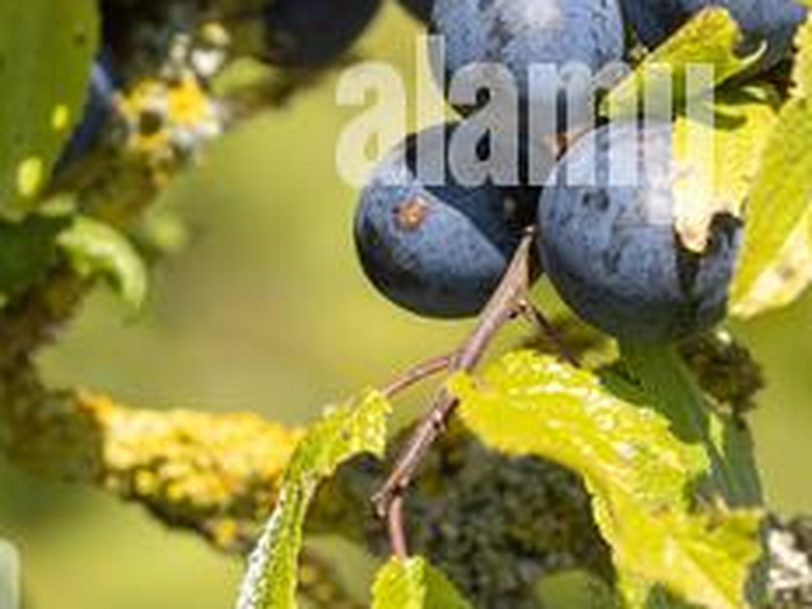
What would you say the width of the ripe sloe fruit at column 631, row 239 is? In millimetres, please.
Answer: 12 mm
At what distance from the camera does the fruit stem at column 446, row 397 appear?
A: 197 mm
B: 424 mm
Answer: A
How long is it, the fruit stem at column 446, row 397?
A: 19 mm
B: 29 mm
Answer: A
